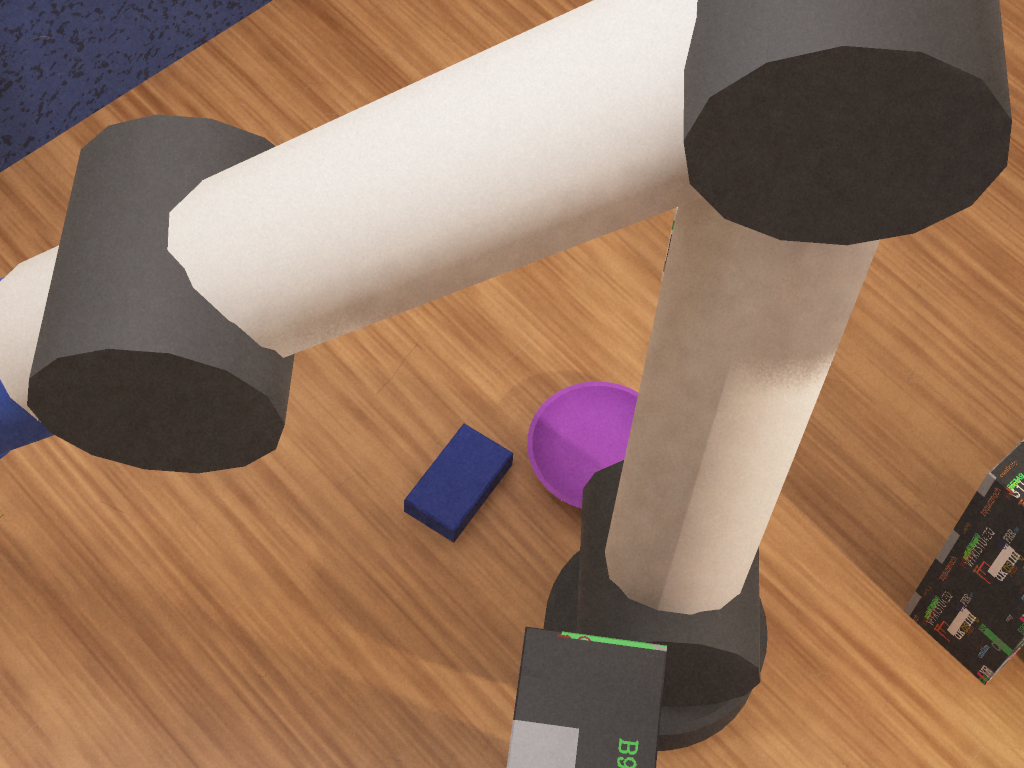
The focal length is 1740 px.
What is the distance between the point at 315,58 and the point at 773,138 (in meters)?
0.718

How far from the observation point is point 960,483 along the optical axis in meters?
1.023

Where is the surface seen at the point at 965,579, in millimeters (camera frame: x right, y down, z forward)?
(236, 102, 908)

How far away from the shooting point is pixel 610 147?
523 mm

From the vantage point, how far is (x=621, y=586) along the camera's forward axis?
2.760 ft

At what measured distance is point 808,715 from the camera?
0.949 meters

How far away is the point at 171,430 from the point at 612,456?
0.428 m

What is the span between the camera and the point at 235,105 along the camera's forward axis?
114.0cm

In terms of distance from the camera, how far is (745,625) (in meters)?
0.845

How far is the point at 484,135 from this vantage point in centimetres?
53.9

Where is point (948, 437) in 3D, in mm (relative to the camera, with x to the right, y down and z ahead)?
(260, 32, 1038)

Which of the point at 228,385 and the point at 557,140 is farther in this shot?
the point at 228,385

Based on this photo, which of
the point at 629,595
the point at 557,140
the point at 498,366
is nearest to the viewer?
the point at 557,140

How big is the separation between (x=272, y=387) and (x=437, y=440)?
1.366 ft

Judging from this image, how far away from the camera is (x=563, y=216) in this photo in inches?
21.43

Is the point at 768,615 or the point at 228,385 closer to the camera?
the point at 228,385

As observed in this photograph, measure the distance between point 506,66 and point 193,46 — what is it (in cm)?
66.4
